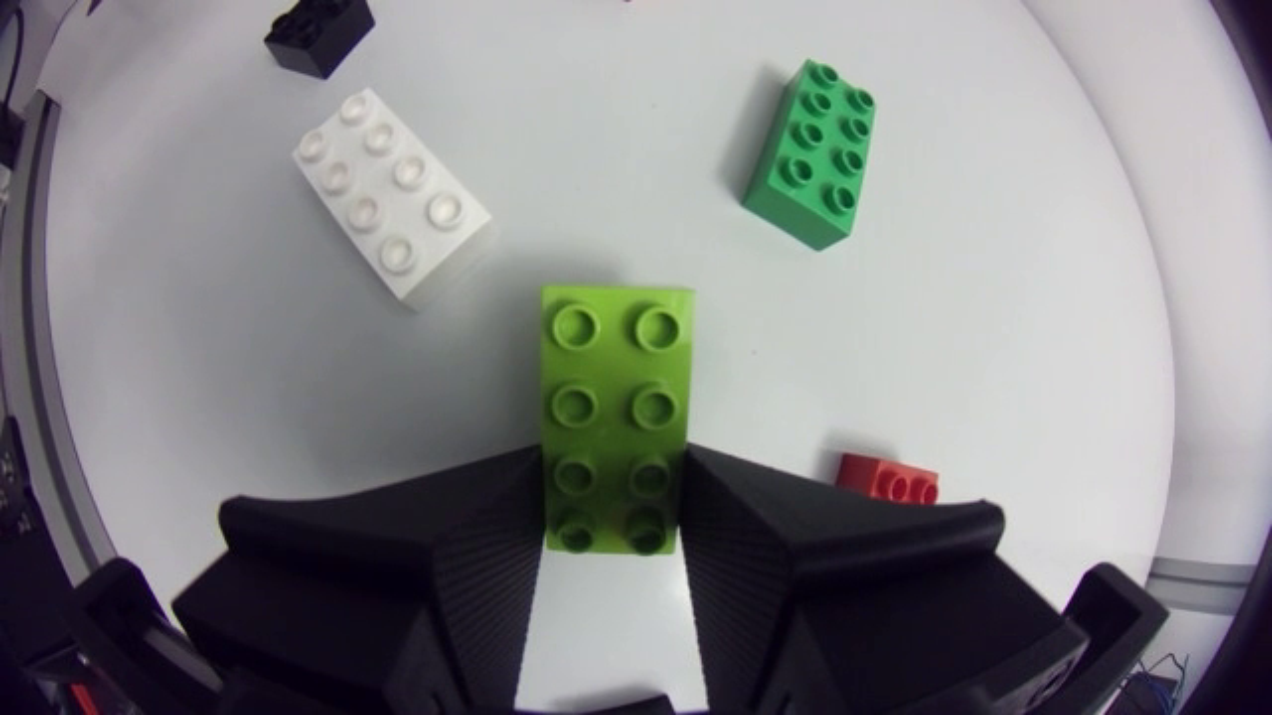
With the camera unmoved, the horizontal direction the white brick at x=418, y=225 must move in to be centred is right.
The way the white brick at x=418, y=225 must go, vertically in the frame, to land at the long green brick at x=617, y=334 is down.
The long green brick at x=617, y=334 lies, in relation to the white brick at x=418, y=225, on the right side of it in the image.
